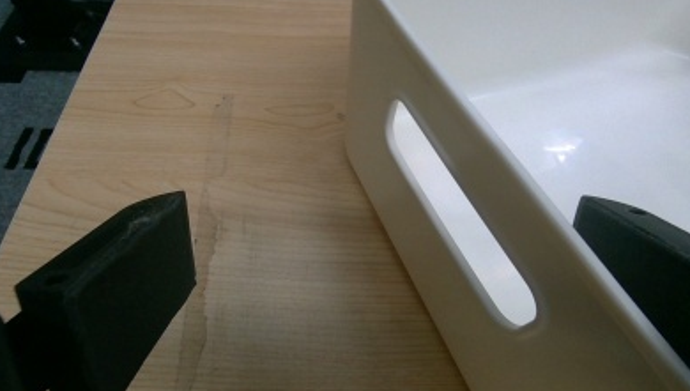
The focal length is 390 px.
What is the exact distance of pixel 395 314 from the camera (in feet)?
0.501

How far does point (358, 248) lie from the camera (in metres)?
0.167

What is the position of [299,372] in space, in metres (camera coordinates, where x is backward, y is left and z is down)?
(-0.139, 0.016, 0.064)

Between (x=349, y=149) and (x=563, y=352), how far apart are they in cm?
12.7

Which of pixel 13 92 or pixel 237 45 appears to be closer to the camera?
pixel 237 45

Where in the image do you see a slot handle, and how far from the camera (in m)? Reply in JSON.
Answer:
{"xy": [457, 218], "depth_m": 0.179}

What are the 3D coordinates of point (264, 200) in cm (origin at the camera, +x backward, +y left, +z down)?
(-17.6, 3.7, 0.2)

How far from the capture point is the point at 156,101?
203 millimetres

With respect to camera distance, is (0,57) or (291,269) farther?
(0,57)

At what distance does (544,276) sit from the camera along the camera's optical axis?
0.077 metres

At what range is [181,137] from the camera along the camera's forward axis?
0.628 feet

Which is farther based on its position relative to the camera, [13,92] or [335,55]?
[13,92]

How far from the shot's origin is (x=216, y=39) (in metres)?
0.234

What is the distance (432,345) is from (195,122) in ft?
0.507

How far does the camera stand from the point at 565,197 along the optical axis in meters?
0.192

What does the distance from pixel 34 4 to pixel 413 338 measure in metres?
1.351

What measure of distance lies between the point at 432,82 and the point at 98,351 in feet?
0.287

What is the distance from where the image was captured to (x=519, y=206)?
7.8 centimetres
